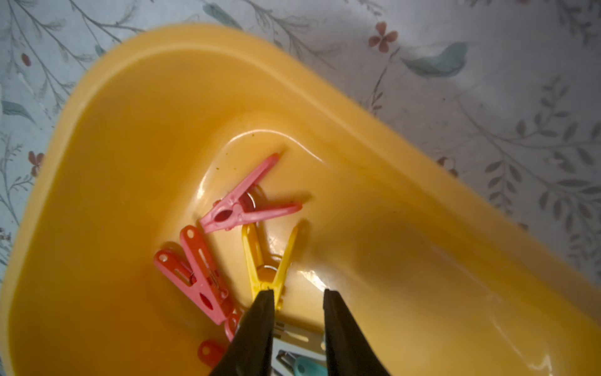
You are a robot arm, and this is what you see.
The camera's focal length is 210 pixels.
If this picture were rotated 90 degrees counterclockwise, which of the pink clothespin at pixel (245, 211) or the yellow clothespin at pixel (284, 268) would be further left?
The pink clothespin
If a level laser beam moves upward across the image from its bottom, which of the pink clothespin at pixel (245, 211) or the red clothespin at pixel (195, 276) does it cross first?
The red clothespin
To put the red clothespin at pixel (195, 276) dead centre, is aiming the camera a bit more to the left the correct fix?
Yes
